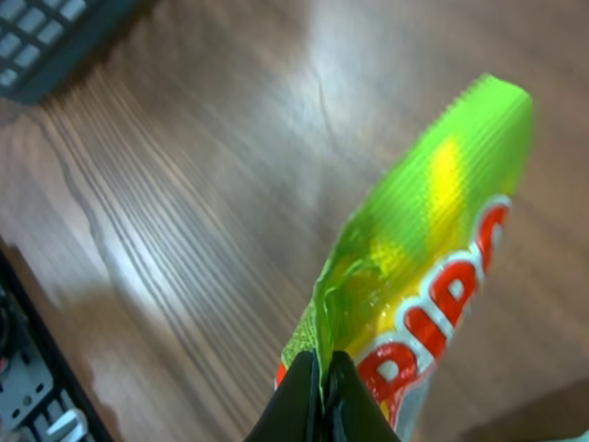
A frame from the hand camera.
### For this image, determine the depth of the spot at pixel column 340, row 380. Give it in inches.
3.0

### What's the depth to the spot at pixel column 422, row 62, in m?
0.364

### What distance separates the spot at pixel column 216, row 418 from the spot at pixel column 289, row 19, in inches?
15.2

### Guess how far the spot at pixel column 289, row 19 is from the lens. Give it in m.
0.420

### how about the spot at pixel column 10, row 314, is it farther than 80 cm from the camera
Nope

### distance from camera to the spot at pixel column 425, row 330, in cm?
11.9

